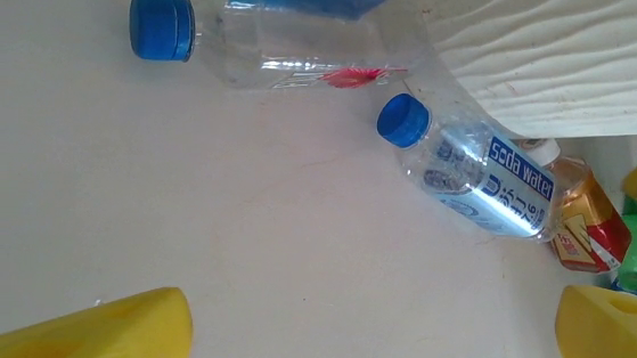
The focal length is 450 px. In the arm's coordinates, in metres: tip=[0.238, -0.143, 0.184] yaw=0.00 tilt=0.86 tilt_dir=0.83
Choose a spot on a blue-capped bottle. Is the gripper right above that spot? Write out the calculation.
Blue-capped bottle: pixel (267, 32)
Spot straight below the gripper: (167, 252)
Error right in the picture ≈ 0.027 m
Error up in the picture ≈ 0.105 m
Picture right, in the arm's axes = (cos(yaw), sin(yaw)) = (cos(0.00), sin(0.00)) = (1.000, 0.000)
Picture up, in the arm's axes = (-sin(yaw), cos(yaw)) = (0.000, 1.000)
Move = error right × picture right + error up × picture up = 0.027 × (1.000, 0.000) + 0.105 × (0.000, 1.000) = (0.027, 0.105) m
Goal = tip + move = (0.238, -0.143) + (0.027, 0.105) = (0.265, -0.038) m
Length of the move = √(0.027² + 0.105²) = 0.108 m
Lined up (within 0.02 m)? 0.108 ≥ 0.02, so no
